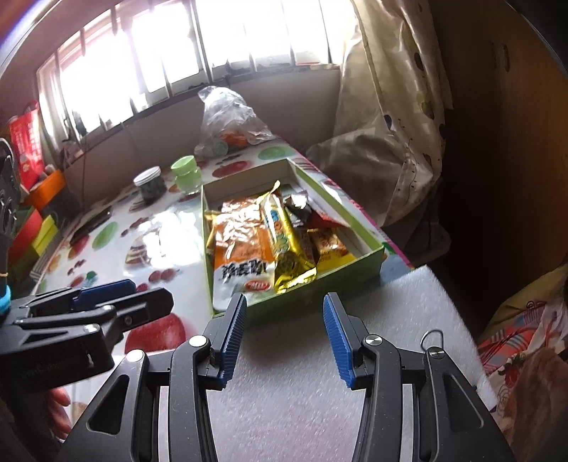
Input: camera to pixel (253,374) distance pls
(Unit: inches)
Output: About 5.5 inches.
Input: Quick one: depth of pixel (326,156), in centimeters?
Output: Estimated at 65.1 centimeters.
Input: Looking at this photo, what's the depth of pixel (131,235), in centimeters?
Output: The camera is 33.5 centimeters from pixel (131,235).
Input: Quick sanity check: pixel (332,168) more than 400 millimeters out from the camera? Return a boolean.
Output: True
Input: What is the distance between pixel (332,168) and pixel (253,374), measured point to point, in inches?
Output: Around 24.3 inches.
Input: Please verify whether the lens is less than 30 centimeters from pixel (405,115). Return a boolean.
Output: False
